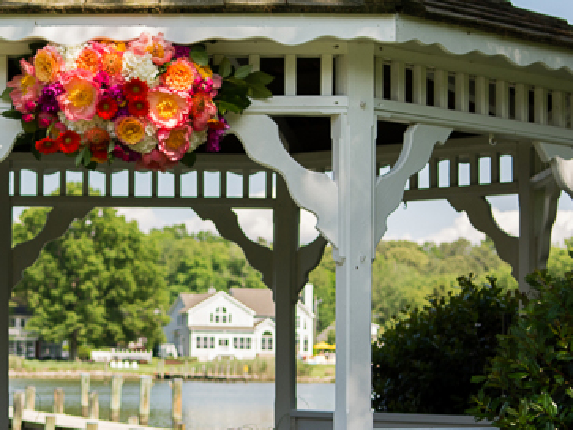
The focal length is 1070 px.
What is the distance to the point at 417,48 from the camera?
4.47 metres

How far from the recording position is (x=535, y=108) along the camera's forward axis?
5.06 meters

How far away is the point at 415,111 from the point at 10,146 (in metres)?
1.63

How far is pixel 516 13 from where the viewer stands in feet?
17.9

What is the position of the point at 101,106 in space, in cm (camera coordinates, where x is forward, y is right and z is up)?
(399, -69, 40)

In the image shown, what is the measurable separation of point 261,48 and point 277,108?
0.26m

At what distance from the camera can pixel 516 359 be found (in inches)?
156

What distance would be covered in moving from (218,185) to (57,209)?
1.07 metres

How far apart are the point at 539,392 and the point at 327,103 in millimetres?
1347

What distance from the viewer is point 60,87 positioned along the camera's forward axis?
3987mm

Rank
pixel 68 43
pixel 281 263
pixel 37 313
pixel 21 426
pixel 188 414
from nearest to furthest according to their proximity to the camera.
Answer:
pixel 68 43, pixel 281 263, pixel 21 426, pixel 188 414, pixel 37 313

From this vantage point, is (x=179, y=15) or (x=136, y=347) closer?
(x=179, y=15)

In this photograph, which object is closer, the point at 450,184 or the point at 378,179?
the point at 378,179

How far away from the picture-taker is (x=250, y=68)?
13.8 feet

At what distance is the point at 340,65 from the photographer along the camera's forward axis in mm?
4387

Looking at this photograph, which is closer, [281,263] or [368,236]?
[368,236]

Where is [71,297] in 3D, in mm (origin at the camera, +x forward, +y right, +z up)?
(65984, -13365, -5119)

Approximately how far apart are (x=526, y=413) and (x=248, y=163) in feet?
11.9

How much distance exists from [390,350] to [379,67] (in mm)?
3719

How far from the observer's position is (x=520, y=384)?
3.94 metres

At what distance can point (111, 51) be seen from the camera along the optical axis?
4.03 meters

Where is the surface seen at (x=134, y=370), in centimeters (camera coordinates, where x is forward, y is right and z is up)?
(6477, -921, -948)

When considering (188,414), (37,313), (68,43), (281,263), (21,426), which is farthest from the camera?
(37,313)
